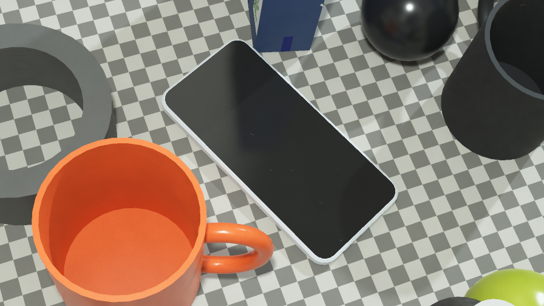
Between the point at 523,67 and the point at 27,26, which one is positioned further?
the point at 523,67

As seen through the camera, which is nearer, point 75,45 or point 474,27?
point 75,45

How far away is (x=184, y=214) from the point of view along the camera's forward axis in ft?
1.530

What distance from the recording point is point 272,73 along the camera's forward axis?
1.772 feet

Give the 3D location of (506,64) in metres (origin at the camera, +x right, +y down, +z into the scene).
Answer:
(0.157, -0.060, 0.566)

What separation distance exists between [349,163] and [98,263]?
16.2 centimetres

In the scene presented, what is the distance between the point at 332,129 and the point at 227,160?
69 millimetres

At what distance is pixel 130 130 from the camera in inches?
20.62

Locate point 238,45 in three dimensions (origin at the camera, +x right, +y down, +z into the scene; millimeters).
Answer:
(-21, -70, 545)

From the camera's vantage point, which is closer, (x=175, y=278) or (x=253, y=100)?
(x=175, y=278)

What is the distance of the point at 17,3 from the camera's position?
0.549 m

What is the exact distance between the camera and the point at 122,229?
49.5 cm

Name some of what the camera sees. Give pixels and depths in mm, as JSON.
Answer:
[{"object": "phone", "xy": [280, 150], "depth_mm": 520}, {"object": "mug", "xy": [132, 227], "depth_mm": 496}]

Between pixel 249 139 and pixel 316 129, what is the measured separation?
4.3 centimetres

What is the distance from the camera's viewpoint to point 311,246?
0.498 meters

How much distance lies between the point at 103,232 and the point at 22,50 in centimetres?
11.5

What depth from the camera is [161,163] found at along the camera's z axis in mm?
424

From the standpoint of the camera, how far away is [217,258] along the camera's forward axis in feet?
1.539
